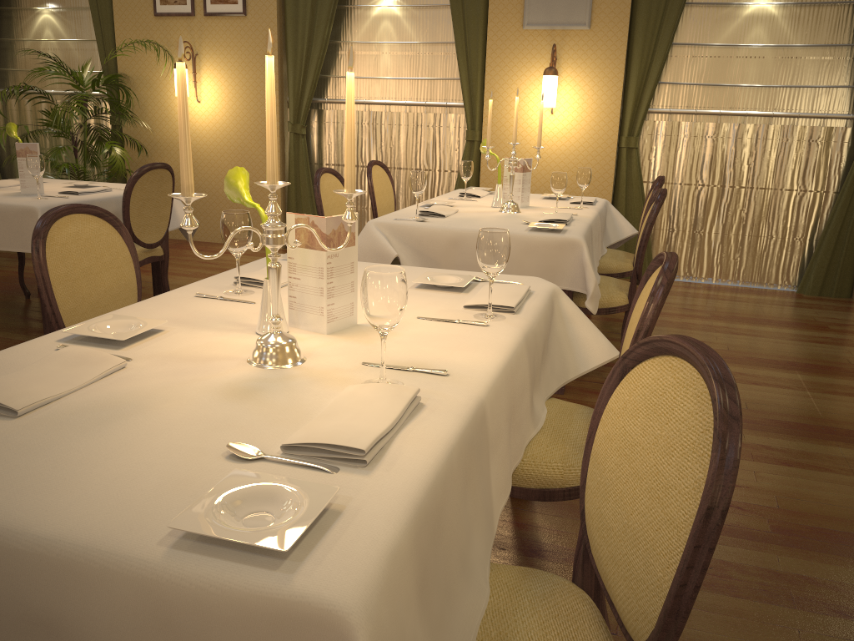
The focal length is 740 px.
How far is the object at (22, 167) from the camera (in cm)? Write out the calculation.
Edge pixels: (27, 142), (32, 194)
Physical span ≈ 28.8 cm
Span in the image = √((32 - 27)² + (194 - 142)²) = 52 px
Distance from the camera = focal length · physical span / span in the image = 740 · 28.8 / 52 = 409.8 cm
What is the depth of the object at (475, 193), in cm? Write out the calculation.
Edge pixels: (457, 193), (489, 192)
Physical span ≈ 20.2 cm
Span in the image = √((489 - 457)² + (193 - 192)²) = 32 px
Distance from the camera = focal length · physical span / span in the image = 740 · 20.2 / 32 = 467.1 cm
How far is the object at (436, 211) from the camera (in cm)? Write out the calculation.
Edge pixels: (419, 209), (457, 211)
Physical span ≈ 20.0 cm
Span in the image = √((457 - 419)² + (211 - 209)²) = 38 px
Distance from the camera = focal length · physical span / span in the image = 740 · 20.0 / 38 = 389.5 cm
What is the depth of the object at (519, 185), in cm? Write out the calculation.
Edge pixels: (522, 158), (519, 207)
Physical span ≈ 27.9 cm
Span in the image = √((522 - 519)² + (207 - 158)²) = 49 px
Distance from the camera = focal length · physical span / span in the image = 740 · 27.9 / 49 = 421.3 cm
